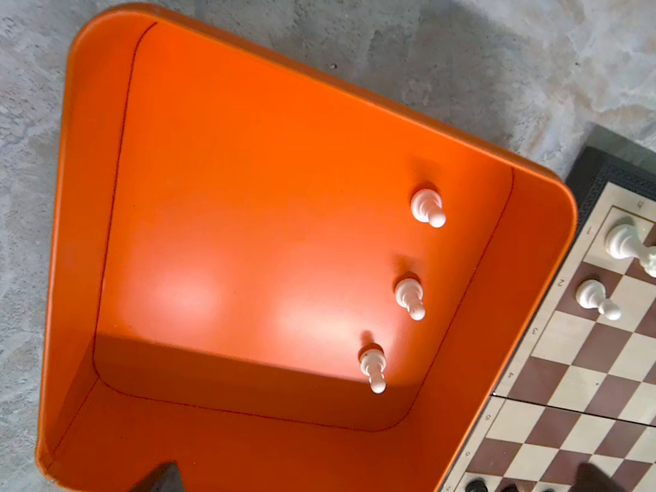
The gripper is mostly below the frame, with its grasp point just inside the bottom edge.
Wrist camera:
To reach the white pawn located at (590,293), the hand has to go right.
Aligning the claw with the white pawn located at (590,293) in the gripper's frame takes 0.12 m to the right and 0.03 m down.
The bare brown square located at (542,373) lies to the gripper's right.
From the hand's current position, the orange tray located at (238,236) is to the left.
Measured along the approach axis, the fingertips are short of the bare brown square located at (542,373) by 0.13 m.
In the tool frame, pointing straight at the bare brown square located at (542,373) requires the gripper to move down.
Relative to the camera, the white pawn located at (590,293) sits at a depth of 0.23 m.
